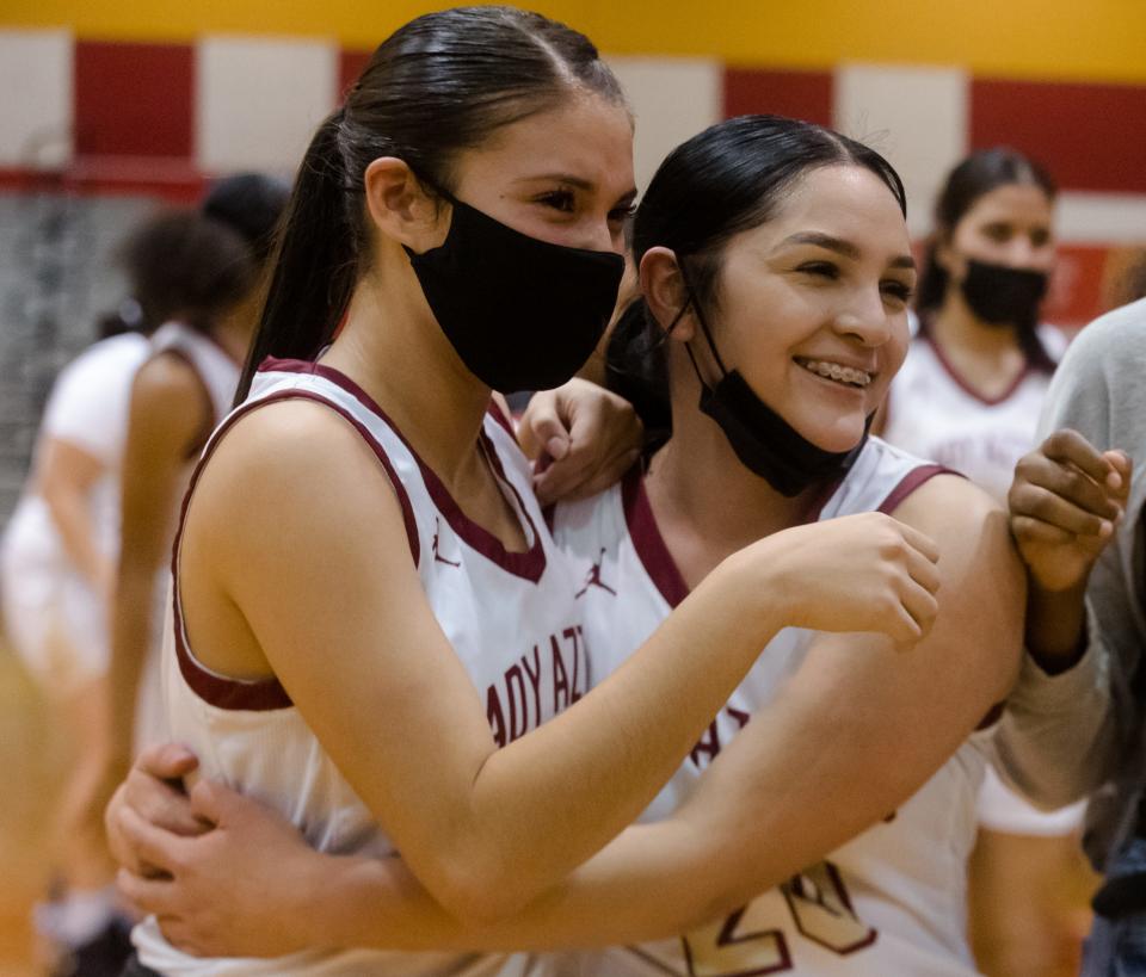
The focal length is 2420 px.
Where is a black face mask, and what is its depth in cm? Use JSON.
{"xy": [516, 300], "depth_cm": 141.1}
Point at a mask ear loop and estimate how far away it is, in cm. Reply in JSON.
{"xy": [703, 329], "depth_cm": 153.0}
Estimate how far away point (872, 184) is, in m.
1.49
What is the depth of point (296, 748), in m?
1.38
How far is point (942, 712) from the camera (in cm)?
144.0
